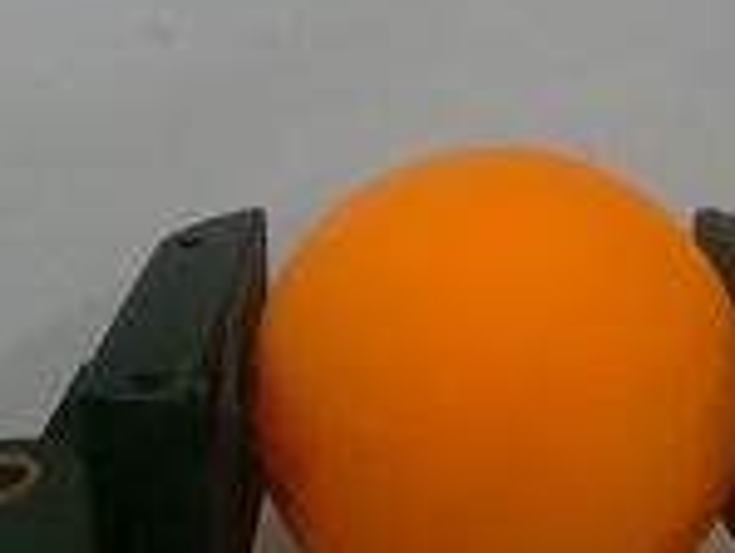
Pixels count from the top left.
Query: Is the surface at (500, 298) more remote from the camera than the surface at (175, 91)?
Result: nope
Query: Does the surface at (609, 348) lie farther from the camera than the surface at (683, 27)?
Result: nope
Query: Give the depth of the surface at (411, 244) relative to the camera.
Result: roughly 75 millimeters
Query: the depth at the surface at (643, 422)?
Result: roughly 70 millimeters
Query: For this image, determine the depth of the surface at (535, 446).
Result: roughly 69 millimeters
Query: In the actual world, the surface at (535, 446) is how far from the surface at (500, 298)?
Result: roughly 10 millimeters
